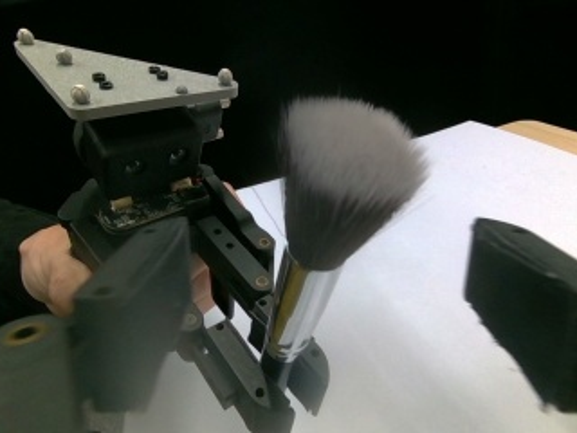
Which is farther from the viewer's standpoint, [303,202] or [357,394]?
[357,394]

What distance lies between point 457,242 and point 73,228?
307 mm

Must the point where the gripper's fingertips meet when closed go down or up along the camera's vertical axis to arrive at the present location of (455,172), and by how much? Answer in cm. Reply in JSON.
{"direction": "up", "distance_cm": 5.9}

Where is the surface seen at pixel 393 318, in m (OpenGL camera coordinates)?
(0.079, -0.076, -0.291)

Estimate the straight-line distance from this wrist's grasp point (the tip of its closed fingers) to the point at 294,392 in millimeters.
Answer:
62

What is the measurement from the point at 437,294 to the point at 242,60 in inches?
24.10

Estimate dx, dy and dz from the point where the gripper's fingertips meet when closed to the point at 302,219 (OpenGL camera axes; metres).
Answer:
(-0.008, 0.006, 0.037)

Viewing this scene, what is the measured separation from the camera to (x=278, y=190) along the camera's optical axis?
52.2 cm

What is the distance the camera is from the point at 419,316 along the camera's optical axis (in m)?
0.29

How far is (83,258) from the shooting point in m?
0.17

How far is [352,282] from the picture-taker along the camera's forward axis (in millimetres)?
335

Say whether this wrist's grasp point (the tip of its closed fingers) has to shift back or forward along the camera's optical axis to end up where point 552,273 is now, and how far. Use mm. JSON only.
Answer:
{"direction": "back", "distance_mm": 40}

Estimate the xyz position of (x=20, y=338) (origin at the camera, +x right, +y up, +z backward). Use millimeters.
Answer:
(-44, -20, -65)

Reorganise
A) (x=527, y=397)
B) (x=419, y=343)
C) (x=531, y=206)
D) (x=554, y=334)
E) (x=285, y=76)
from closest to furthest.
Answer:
(x=554, y=334), (x=527, y=397), (x=419, y=343), (x=531, y=206), (x=285, y=76)

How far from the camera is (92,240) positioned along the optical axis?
0.16m

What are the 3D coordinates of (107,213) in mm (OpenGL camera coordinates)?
(-77, 1, -168)

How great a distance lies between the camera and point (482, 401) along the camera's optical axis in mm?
224

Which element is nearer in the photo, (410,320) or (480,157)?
(410,320)

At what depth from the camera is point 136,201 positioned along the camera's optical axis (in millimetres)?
177

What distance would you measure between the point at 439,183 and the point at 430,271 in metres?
0.16

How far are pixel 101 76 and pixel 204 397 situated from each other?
0.21 meters

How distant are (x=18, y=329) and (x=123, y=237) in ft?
0.34

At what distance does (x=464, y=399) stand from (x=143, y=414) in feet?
0.67

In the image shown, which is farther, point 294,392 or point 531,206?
point 531,206

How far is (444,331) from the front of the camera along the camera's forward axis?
27.1cm

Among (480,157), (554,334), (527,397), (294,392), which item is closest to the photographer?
(554,334)

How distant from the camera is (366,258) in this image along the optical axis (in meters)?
0.36
